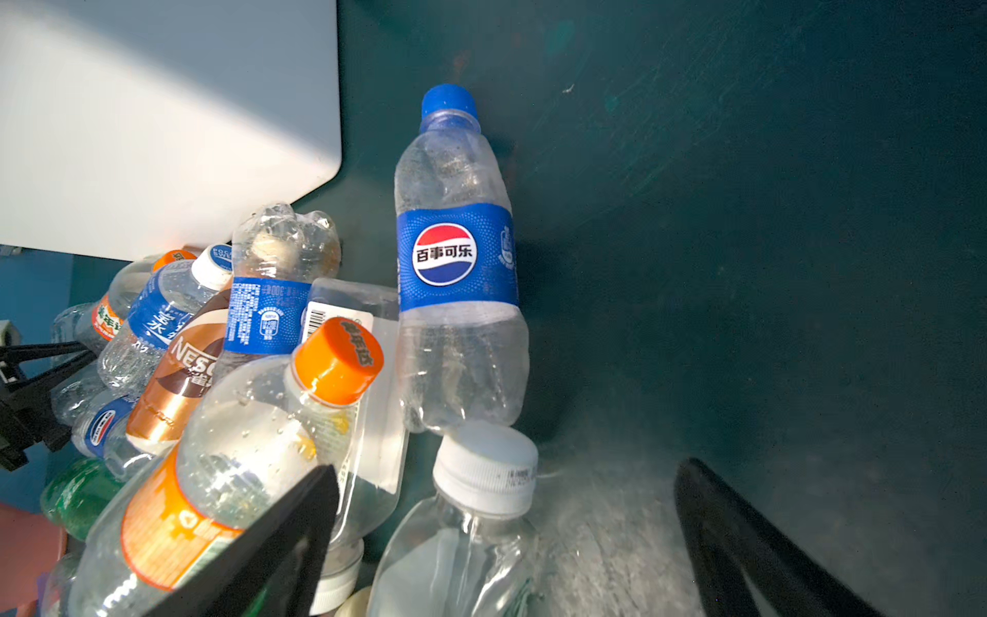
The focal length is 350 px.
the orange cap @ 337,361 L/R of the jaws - left
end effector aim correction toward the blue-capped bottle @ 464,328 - 0.011 meters left, 0.013 meters up
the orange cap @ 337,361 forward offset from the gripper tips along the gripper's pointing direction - 0.044 meters
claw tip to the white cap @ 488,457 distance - 0.031 meters
